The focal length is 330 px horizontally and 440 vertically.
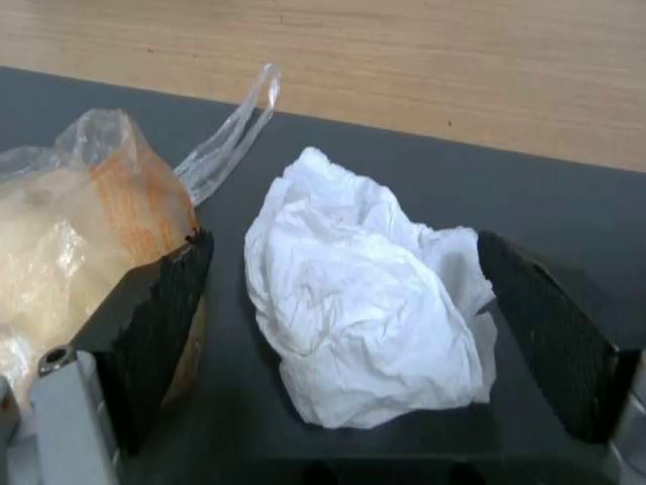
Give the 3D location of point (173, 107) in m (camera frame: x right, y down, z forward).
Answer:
(-0.095, -0.065, 0.210)

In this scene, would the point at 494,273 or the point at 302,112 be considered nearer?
the point at 494,273

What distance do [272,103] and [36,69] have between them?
17.0 centimetres

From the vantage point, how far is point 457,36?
11.20 inches

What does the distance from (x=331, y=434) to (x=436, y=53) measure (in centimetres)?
24.2

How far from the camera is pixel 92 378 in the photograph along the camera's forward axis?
6.7cm

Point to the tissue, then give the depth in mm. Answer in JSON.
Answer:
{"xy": [363, 310], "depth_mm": 103}

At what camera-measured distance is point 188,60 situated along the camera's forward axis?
24.2cm

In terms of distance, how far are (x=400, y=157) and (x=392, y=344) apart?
113mm

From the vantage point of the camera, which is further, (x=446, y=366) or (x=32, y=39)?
(x=32, y=39)

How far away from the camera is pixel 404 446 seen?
4.40 inches

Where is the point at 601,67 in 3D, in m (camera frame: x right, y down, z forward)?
(0.231, -0.107, 0.266)

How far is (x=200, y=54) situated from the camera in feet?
0.809

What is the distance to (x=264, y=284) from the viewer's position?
0.121 m

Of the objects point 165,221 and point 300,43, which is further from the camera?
point 300,43

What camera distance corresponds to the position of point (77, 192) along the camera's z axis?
4.06 inches

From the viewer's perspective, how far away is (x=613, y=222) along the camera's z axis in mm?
173
